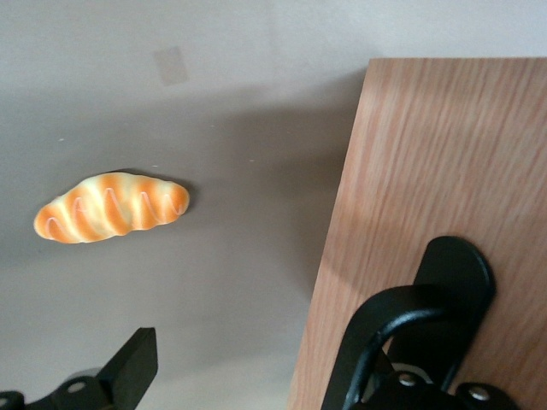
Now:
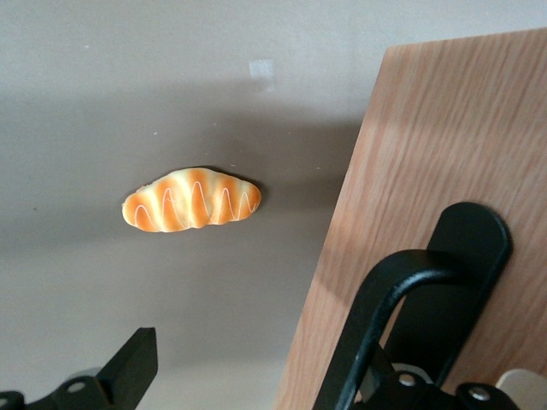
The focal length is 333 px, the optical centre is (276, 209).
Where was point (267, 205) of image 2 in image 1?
[200, 204]
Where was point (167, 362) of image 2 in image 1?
hidden
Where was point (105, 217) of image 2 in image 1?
[24, 231]
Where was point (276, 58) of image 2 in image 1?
[183, 45]
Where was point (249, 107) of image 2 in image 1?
[161, 101]
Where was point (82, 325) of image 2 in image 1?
[22, 342]
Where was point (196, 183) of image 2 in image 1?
[107, 190]
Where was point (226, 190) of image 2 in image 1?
[143, 194]
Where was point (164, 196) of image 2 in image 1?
[74, 207]
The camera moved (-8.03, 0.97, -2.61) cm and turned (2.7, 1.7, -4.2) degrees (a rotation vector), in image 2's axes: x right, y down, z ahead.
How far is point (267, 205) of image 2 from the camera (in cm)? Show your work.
Match in image 1: (200, 204)
Lens distortion: small
With the camera's turn undone = (200, 204) rotated by (-2.7, -1.7, 4.2) degrees = (190, 214)
Disparity in x = 190 − 267 = -77 px
Pixels from centre = 190 − 276 = -86 px
Depth = (focal length × move right − pixels from centre × move ahead) ÷ disparity = (333 × (-8.03) − (-86) × (-2.61)) ÷ (-77) = (-2673.99 − 224.46) ÷ (-77) = -2898.45 ÷ (-77) = 37.6 cm
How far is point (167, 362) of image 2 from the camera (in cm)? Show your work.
Match in image 1: hidden, so can't triangulate
Estimated depth ≈ 42.2 cm
